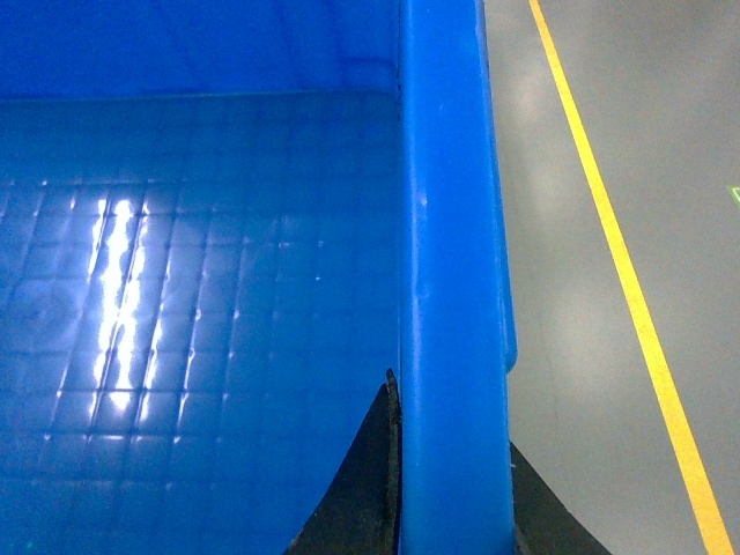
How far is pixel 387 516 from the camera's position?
0.063 meters

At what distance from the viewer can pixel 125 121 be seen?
0.952 ft

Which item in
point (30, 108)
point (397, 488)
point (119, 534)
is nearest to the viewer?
point (397, 488)

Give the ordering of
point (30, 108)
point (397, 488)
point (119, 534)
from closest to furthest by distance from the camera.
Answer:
point (397, 488) < point (119, 534) < point (30, 108)

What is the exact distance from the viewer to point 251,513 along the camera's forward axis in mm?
211

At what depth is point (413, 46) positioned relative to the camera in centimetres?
8.8

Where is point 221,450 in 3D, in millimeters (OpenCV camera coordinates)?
(-75, 80, 222)

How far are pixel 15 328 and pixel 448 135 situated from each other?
276 mm

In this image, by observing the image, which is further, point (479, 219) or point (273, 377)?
point (273, 377)

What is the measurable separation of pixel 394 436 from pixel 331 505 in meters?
0.014

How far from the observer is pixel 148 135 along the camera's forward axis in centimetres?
28.6

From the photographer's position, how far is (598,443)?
3.598 ft

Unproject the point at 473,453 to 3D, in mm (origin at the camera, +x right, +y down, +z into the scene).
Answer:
(14, 24, 67)

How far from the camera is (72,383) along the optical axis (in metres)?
0.240

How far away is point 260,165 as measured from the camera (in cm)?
27.3

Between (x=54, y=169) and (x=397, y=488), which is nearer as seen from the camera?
(x=397, y=488)

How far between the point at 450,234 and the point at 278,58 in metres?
0.229

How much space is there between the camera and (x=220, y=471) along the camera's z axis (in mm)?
219

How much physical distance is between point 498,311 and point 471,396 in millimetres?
14

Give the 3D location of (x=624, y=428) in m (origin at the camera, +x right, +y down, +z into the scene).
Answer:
(0.615, 0.355, 1.139)

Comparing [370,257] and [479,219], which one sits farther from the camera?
[370,257]

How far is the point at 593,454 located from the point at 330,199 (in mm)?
1068

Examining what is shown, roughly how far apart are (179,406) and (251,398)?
1.45 inches
